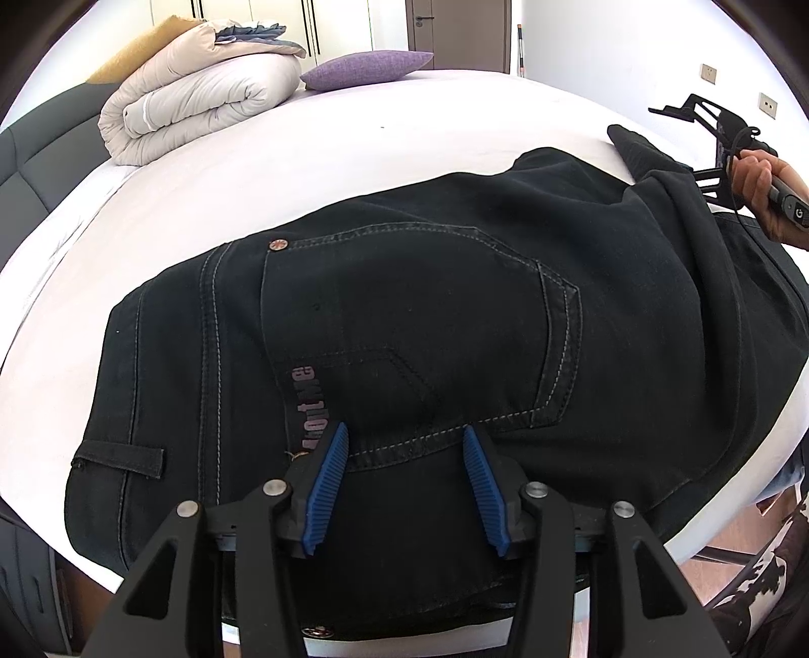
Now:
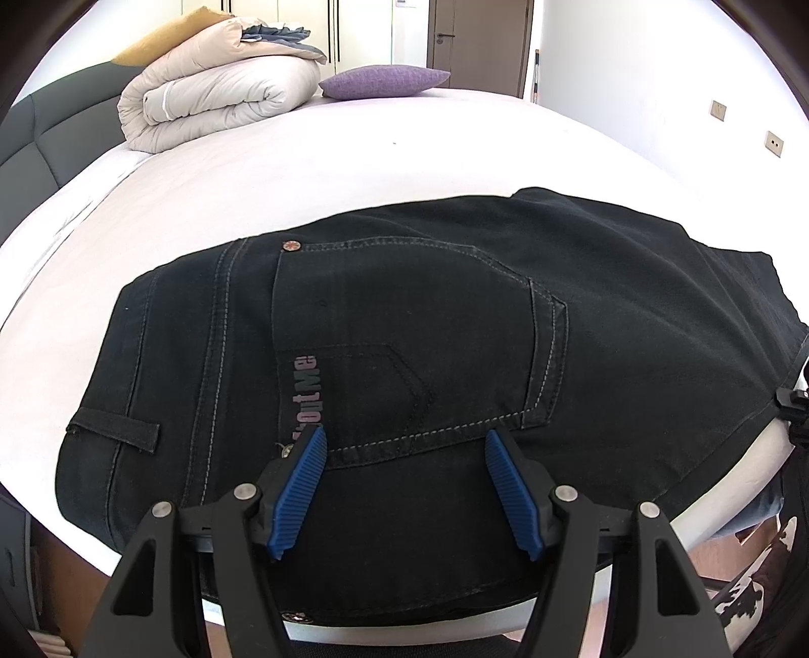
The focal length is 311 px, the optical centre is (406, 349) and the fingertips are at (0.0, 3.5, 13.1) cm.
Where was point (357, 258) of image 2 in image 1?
[349, 251]
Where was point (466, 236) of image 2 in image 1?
[466, 216]
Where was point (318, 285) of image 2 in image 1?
[310, 286]
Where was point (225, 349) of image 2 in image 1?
[221, 362]
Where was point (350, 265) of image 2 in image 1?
[342, 260]
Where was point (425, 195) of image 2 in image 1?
[420, 175]
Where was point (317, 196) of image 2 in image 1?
[306, 188]
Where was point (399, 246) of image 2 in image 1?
[393, 233]
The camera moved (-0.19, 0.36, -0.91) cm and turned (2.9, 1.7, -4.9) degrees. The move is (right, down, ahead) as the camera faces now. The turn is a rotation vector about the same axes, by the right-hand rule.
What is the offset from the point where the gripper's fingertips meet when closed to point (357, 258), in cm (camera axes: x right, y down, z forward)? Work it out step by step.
In image 1: (349, 251)
Lens distortion: small
Corrected for the turn = (349, 251) rotated by (-2.9, -1.7, 4.9) degrees = (348, 263)
Disparity in x = 348 - 357 = -9 px, too small to triangulate
Estimated depth: about 17.3 cm
Right of the camera: about -2.8 cm
Down from the camera: about -5.3 cm
Offset = (right, down, depth) - fingertips = (-2.8, -5.3, 17.3) - (0.0, 3.5, 13.1) = (-2.8, -8.8, 4.2) cm
Between the fingers? no
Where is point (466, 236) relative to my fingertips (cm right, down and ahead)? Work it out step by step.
In image 1: (466, 216)
Lens distortion: small
Corrected for the turn = (466, 216) rotated by (-2.9, -1.7, 4.9) degrees = (466, 240)
Disparity in y = 240 - 236 = 4 px, too small to triangulate
Estimated depth: about 19.7 cm
Right of the camera: about 4.1 cm
Down from the camera: about -7.6 cm
Offset = (right, down, depth) - fingertips = (4.1, -7.6, 19.7) - (0.0, 3.5, 13.1) = (4.1, -11.1, 6.6) cm
Between the fingers? no
